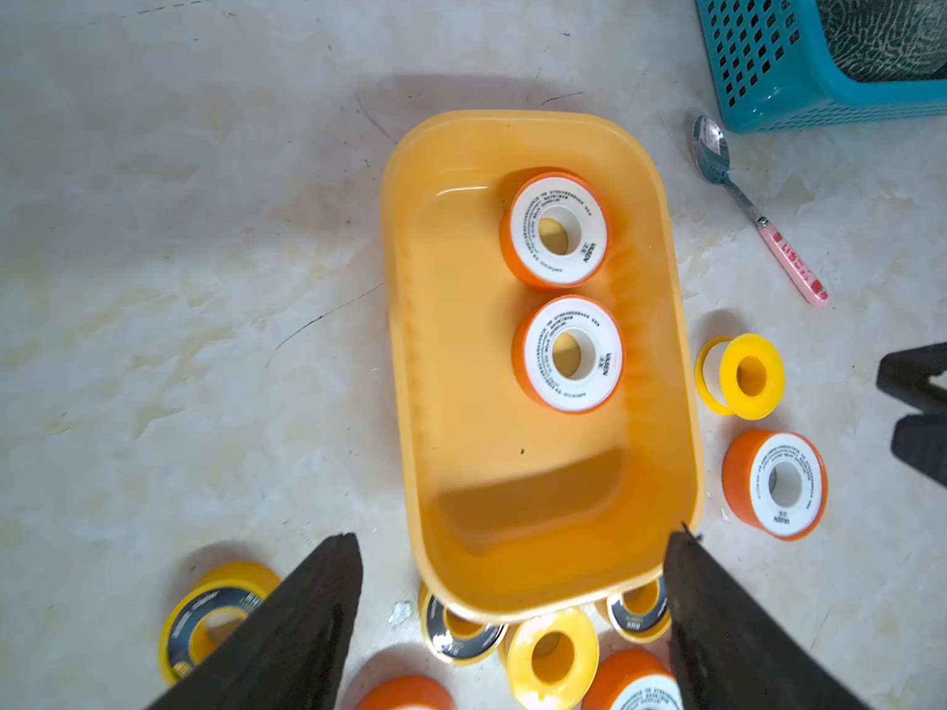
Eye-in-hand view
[request] By how much, and which way, is the pink handle at pixel (793, 263) off to the side of the gripper? Report lengths in inches. Digits only. Count left as positive.
[reply] -9.1
[request] gripper pushed 4.3 in where it points... still short of the pink handle at pixel (793, 263)? Yes or no?
[reply] Yes.
